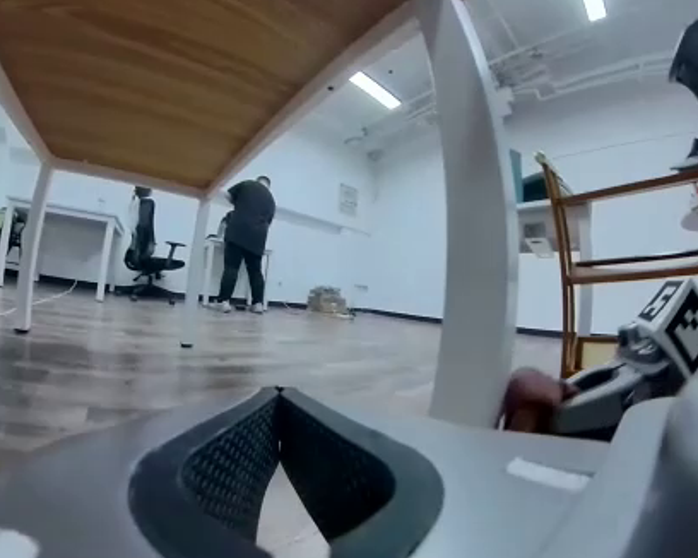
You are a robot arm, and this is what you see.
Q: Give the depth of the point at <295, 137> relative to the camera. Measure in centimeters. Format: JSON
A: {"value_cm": 362.0}
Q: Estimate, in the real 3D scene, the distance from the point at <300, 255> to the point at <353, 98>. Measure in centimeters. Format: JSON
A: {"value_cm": 257.2}
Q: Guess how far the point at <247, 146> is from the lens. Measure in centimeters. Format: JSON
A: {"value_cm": 66.8}
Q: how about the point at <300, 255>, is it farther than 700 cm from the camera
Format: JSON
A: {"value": false}
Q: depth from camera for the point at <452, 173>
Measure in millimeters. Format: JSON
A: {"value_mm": 230}
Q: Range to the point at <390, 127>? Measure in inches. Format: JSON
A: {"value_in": 154.2}
